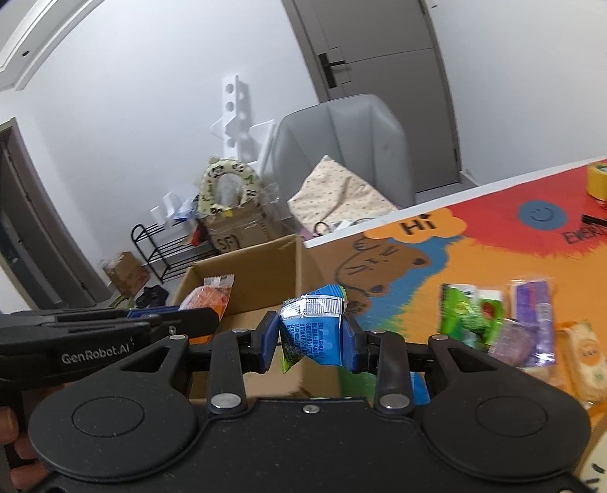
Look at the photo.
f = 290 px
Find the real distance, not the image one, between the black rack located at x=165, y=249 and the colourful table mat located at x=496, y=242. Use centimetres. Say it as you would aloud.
Two hundred thirty-five centimetres.
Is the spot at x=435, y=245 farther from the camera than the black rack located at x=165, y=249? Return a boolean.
False
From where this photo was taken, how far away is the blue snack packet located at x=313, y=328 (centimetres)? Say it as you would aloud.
Thirteen centimetres.
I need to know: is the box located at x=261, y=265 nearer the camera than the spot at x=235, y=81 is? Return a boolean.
True
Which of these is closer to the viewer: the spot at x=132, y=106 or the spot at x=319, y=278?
The spot at x=319, y=278.
